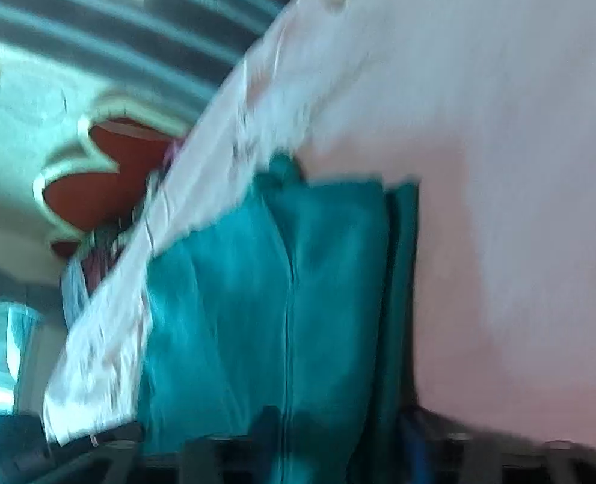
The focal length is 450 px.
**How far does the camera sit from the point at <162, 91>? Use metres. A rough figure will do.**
1.58 m

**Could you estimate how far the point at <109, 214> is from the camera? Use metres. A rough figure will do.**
2.12 m

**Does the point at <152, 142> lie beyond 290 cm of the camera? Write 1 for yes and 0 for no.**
0

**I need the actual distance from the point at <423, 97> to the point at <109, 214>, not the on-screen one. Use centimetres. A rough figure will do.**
219 cm

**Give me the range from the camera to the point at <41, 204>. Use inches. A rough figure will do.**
80 in

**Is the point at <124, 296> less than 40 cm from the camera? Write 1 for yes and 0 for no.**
0

